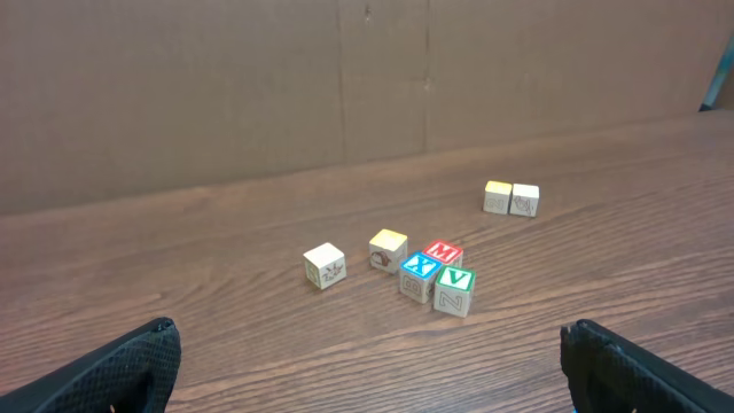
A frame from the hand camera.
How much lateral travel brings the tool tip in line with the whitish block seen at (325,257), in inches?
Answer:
Looks like 1.7 inches left.
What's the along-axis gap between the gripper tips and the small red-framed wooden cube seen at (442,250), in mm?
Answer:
238 millimetres along the approach axis.
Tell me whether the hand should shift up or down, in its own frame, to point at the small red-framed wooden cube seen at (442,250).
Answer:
It's down.
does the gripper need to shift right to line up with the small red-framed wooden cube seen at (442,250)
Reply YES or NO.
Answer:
YES
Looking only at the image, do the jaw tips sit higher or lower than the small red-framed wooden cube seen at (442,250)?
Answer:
The jaw tips are lower in the image.
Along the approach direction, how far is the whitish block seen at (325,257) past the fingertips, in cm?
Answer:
The whitish block seen at (325,257): 23.3 centimetres.
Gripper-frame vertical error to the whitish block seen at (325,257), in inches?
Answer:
Move 5.1 inches down.
